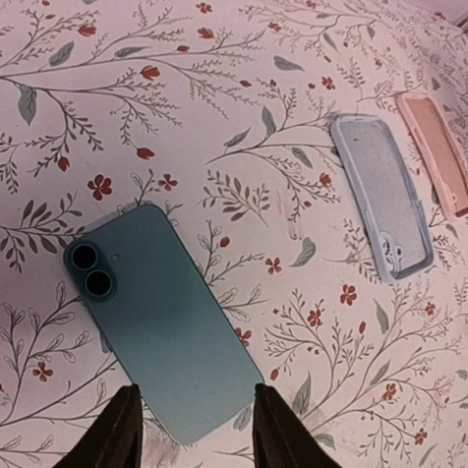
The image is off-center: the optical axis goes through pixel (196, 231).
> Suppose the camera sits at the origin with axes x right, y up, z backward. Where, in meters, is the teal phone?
(-0.024, -0.049, -0.196)
